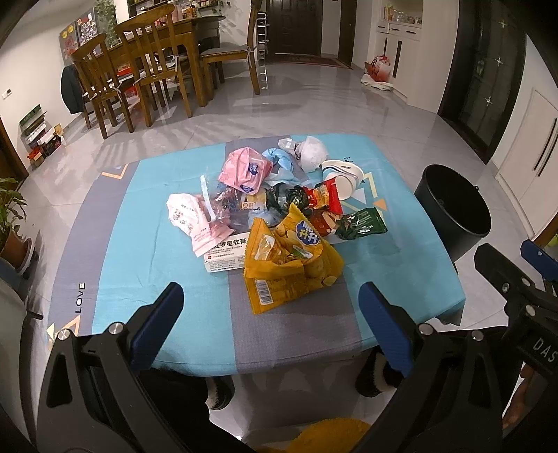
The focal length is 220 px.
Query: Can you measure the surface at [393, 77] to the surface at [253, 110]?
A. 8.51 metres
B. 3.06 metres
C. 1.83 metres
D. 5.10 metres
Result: C
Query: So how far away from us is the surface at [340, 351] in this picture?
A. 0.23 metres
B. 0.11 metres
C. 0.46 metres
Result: A
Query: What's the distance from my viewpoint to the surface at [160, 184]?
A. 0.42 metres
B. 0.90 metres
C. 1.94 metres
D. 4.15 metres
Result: A
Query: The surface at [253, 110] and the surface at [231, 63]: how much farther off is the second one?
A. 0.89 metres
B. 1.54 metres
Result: A
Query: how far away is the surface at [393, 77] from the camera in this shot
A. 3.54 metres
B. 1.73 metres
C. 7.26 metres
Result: B
